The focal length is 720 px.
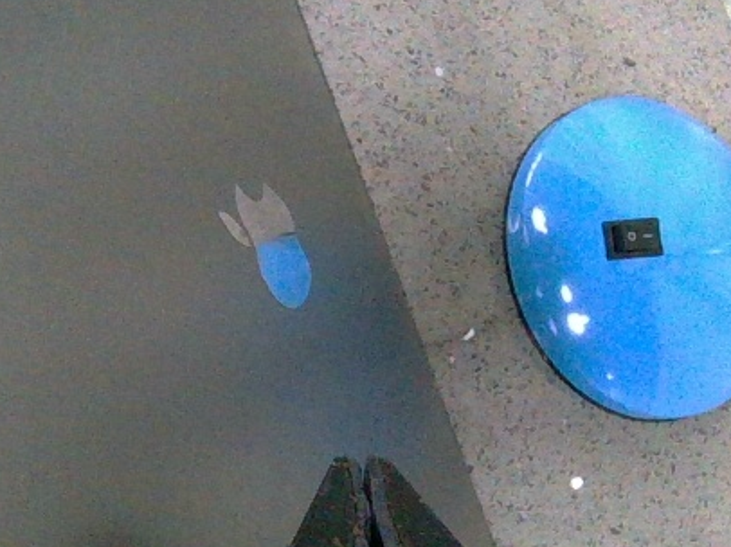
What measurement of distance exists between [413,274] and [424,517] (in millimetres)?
199

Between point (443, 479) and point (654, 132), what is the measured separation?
0.179 meters

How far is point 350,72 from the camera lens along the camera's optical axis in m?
0.290

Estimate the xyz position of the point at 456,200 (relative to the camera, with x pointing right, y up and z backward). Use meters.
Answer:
(0.036, 0.029, -0.298)

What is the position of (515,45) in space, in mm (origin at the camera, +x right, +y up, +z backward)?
(65, 100, -331)

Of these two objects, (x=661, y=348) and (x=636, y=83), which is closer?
(x=661, y=348)

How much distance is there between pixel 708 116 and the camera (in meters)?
0.374

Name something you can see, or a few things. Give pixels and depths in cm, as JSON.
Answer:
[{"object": "small black switch", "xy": [634, 238], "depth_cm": 28.6}]

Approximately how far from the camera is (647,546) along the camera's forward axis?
0.299 metres

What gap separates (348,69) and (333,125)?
1.22 inches

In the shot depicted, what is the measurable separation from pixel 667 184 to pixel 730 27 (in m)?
0.136

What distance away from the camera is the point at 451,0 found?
32.1cm

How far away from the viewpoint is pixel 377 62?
29.7 cm

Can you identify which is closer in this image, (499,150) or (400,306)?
(400,306)

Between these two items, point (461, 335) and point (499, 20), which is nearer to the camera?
point (461, 335)

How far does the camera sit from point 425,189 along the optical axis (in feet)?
0.959

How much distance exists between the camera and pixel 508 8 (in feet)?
1.097

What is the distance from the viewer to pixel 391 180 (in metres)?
0.287
